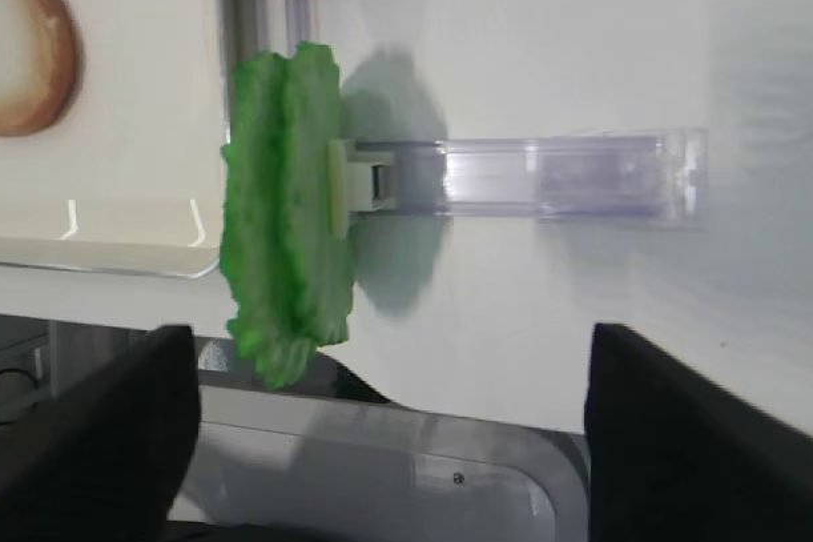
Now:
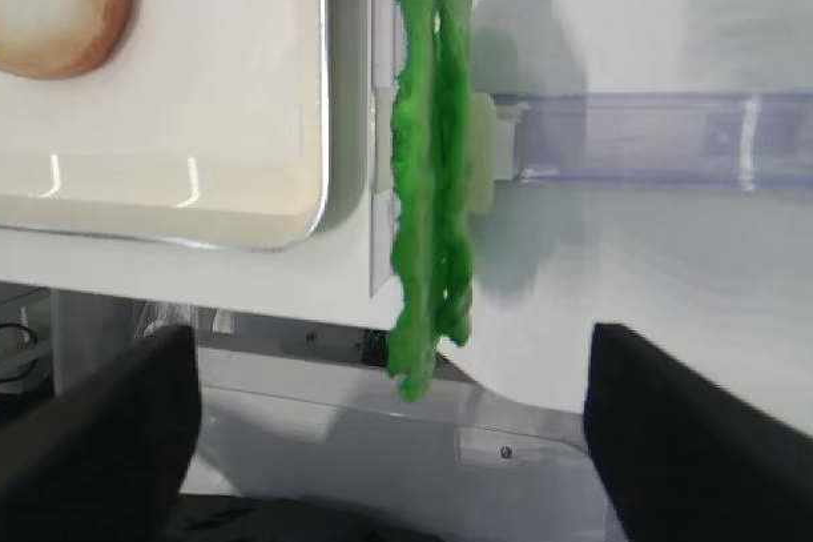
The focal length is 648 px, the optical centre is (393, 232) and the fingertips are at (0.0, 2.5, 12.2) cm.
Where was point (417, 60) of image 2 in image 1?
[241, 116]
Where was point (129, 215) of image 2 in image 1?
[74, 250]
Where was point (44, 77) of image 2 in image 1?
[3, 135]
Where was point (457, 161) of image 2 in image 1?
[283, 192]
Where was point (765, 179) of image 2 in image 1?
[596, 210]
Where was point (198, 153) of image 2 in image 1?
[133, 197]
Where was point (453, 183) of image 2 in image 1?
[279, 209]
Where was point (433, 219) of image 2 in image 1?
[266, 236]
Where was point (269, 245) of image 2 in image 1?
[188, 272]
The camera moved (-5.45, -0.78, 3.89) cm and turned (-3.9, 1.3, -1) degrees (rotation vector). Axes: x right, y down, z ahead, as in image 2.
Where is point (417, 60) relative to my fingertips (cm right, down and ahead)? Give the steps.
Same point in image 1: (241, 116)
Lens distortion: small
Corrected for the turn = (241, 116) rotated by (3.9, -1.3, 1) degrees = (225, 66)
Disparity in x = 225 − 417 = -192 px
Pixels from centre = 225 − 393 = -168 px
Depth = (focal length × move right − pixels from centre × move ahead) ÷ disparity = (648 × (-5.45) − (-168) × 3.89) ÷ (-192) = (-3531.6 − (-653.52)) ÷ (-192) = -2878.08 ÷ (-192) = 15.0 cm
Right of the camera = (x − centre x) × depth ÷ focal length = (417 − 393) × 15.0 ÷ 648 = 0.6 cm
Down from the camera = (y − centre y) × depth ÷ focal length = (60 − 232) × 15.0 ÷ 648 = -4.0 cm
Offset = (right, down, depth) − fingertips = (0.6, -4.0, 15.0) − (0.0, 2.5, 12.2) = (0.6, -6.5, 2.8) cm
Would closing now pinch that exact spot? no
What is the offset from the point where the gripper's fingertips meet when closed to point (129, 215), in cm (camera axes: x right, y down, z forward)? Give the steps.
Same point in image 1: (74, 250)
Lens distortion: small
Corrected for the turn = (74, 250) rotated by (3.9, -1.3, 1) degrees = (55, 200)
Disparity in x = 55 − 129 = -74 px
Pixels from centre = 55 − 393 = -338 px
Depth = (focal length × move right − pixels from centre × move ahead) ÷ disparity = (648 × (-5.45) − (-338) × 3.89) ÷ (-74) = (-3531.6 − (-1314.82)) ÷ (-74) = -2216.78 ÷ (-74) = 30.0 cm
Right of the camera = (x − centre x) × depth ÷ focal length = (129 − 393) × 30.0 ÷ 648 = -12.2 cm
Down from the camera = (y − centre y) × depth ÷ focal length = (215 − 232) × 30.0 ÷ 648 = -0.8 cm
Offset = (right, down, depth) − fingertips = (-12.2, -0.8, 30.0) − (0.0, 2.5, 12.2) = (-12.2, -3.3, 17.8) cm
Would closing now pinch that exact spot? no
